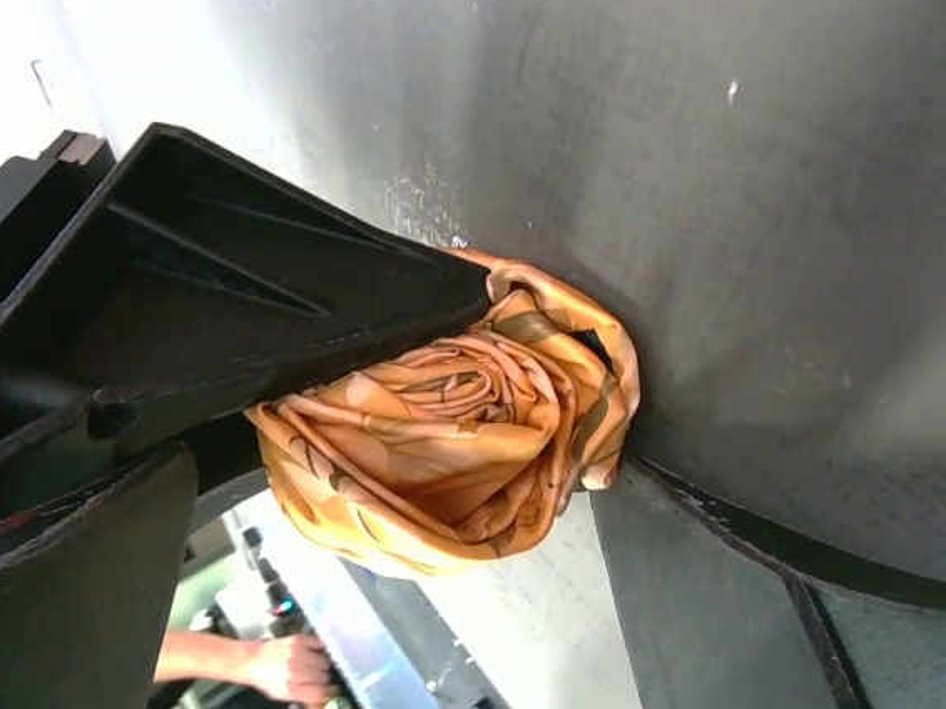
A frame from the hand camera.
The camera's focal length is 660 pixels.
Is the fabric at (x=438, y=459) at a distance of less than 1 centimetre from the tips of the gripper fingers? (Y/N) N
